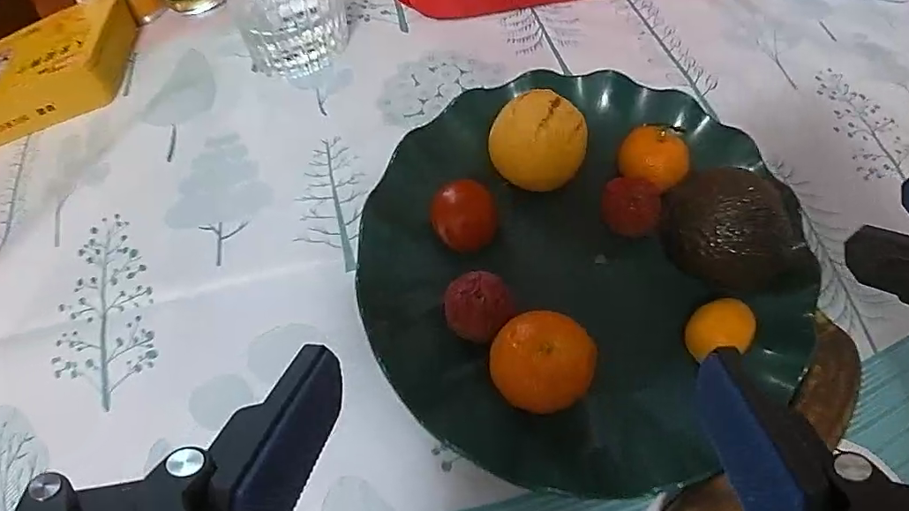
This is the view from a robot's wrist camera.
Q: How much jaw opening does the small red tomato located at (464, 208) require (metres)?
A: 0.033 metres
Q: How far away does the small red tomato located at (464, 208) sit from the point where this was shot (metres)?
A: 0.268 metres
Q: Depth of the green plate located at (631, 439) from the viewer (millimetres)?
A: 228 millimetres
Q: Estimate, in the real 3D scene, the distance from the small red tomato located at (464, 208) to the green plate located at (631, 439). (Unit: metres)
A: 0.137 metres
